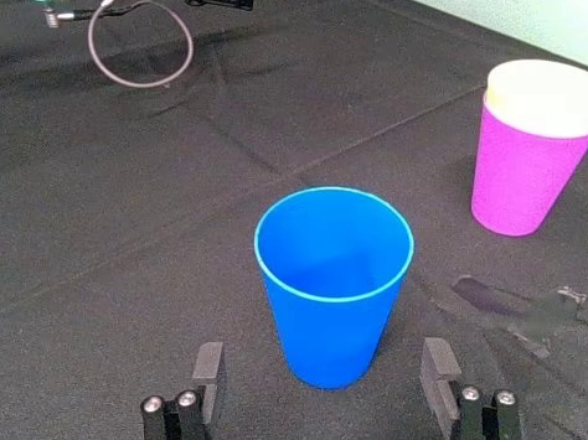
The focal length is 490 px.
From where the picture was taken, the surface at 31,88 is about 46.5 cm away.
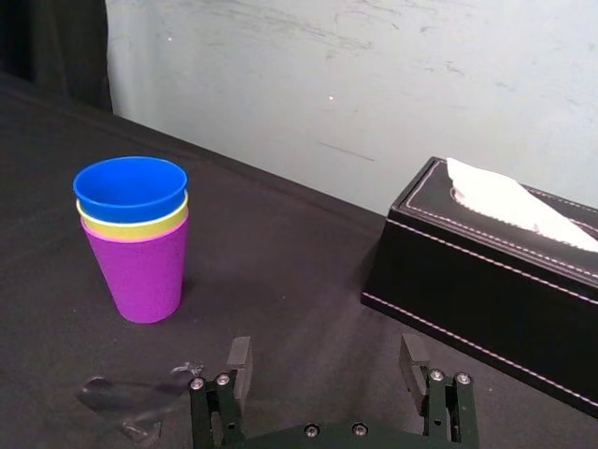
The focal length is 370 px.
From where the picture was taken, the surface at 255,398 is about 23.0 cm away.
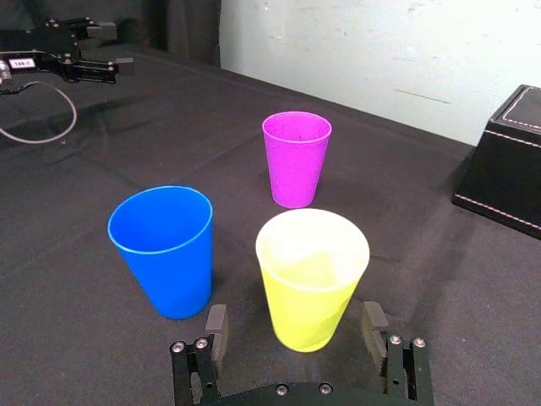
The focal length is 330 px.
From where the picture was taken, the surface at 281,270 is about 22.8 cm away.
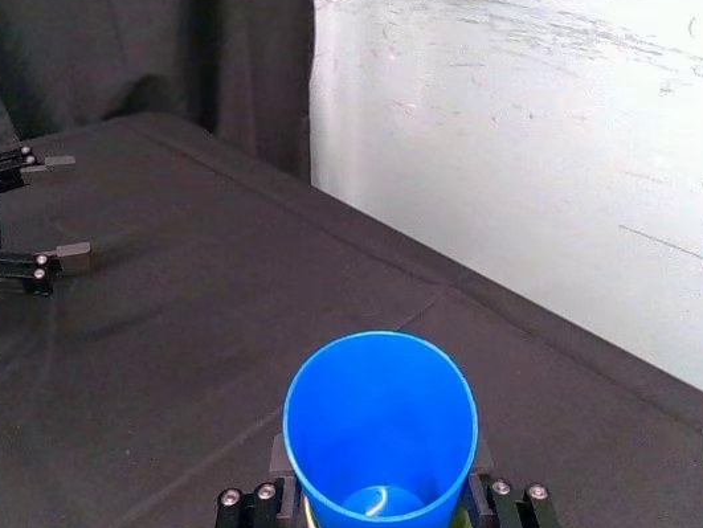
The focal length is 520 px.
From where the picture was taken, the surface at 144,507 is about 28.0 cm away.
